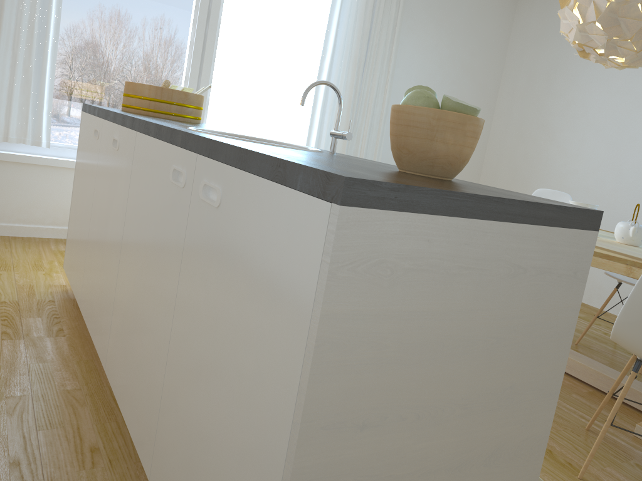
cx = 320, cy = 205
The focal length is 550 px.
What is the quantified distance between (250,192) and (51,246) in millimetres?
3041

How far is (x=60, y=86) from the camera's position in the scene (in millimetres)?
3693

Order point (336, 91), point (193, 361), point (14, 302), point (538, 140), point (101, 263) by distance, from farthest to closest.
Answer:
point (538, 140) > point (14, 302) > point (101, 263) > point (336, 91) > point (193, 361)

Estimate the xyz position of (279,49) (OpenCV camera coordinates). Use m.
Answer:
(-0.33, -1.25, 4.43)

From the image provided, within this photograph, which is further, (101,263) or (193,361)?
(101,263)

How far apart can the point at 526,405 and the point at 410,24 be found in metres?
4.36

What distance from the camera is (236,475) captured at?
0.95 m

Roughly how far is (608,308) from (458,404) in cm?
413

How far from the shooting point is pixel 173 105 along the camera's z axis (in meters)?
2.56

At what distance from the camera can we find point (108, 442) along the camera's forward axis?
5.39 feet

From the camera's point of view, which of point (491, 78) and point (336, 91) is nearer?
point (336, 91)

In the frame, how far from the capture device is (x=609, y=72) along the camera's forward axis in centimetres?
465

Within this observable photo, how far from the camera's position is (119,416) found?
1.78m

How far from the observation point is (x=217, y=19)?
4098mm

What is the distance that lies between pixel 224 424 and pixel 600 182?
4.45 meters

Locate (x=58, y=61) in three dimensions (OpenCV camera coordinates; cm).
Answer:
(-173, -95, 366)

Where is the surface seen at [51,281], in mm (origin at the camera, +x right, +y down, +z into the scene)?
(-1419, 400, 2917)

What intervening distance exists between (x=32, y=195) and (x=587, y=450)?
11.3 ft

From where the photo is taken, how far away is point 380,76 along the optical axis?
479 cm

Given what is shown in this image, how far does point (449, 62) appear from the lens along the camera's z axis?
206 inches

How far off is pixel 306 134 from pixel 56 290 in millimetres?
2492

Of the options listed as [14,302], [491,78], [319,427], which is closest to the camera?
[319,427]

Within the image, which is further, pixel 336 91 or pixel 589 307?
pixel 589 307
